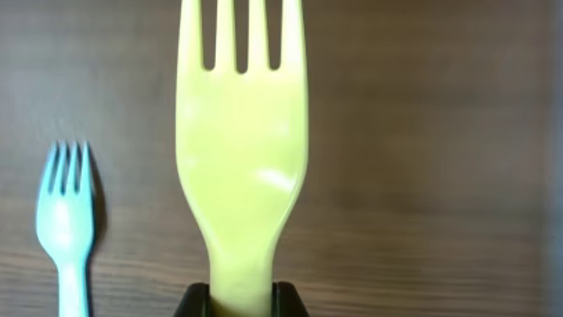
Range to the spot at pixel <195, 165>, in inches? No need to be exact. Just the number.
4

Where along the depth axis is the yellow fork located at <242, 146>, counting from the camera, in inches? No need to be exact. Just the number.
4

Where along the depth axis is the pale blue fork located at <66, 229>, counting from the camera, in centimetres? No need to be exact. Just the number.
19

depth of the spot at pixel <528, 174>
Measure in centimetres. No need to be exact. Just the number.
22

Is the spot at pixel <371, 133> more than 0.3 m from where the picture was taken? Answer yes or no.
No

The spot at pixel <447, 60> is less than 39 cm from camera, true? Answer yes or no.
Yes

